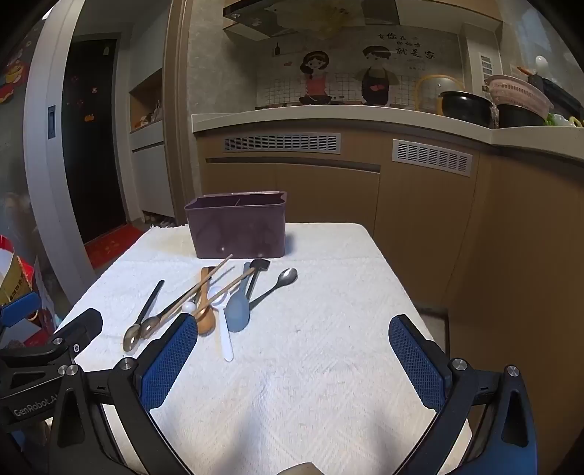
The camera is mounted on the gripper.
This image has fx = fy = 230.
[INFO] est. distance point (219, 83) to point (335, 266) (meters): 1.33
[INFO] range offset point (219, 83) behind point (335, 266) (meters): 0.71
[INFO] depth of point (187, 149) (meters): 1.06
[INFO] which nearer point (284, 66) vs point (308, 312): point (308, 312)
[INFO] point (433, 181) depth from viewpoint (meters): 0.67
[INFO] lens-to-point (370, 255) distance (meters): 0.43
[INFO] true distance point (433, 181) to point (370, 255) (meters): 0.48
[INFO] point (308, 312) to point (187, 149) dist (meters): 1.12
